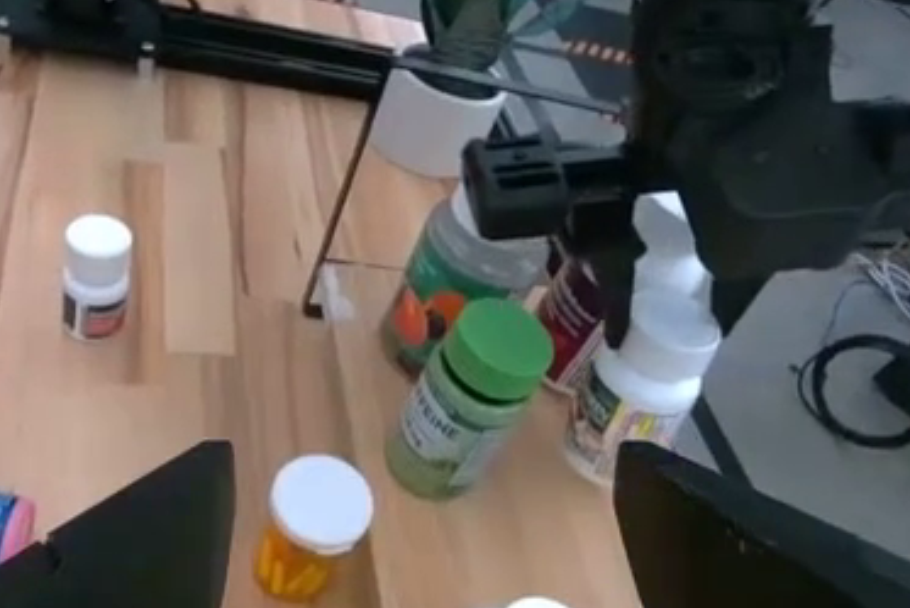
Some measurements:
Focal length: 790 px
Query: Along the camera's left-right direction, which way would the small white bottle seen at column 98, row 267 have to move to get farther from the green bottle seen at column 489, row 365: left or right?
Result: left
Query: Viewing this photo upside down, on which side of the small white bottle seen at column 98, row 267 does the green bottle seen at column 489, row 365 appear: left or right?
Result: left
Query: If this photo were flipped upside down, would the small white bottle seen at column 98, row 267 appear above the green bottle seen at column 489, row 365?
Result: no
